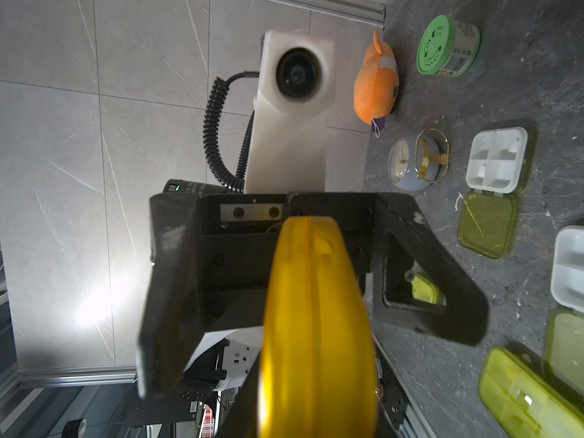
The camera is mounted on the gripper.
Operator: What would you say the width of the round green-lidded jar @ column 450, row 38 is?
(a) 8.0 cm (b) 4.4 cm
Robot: a
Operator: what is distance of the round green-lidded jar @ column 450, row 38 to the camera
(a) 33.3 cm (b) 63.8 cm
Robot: a
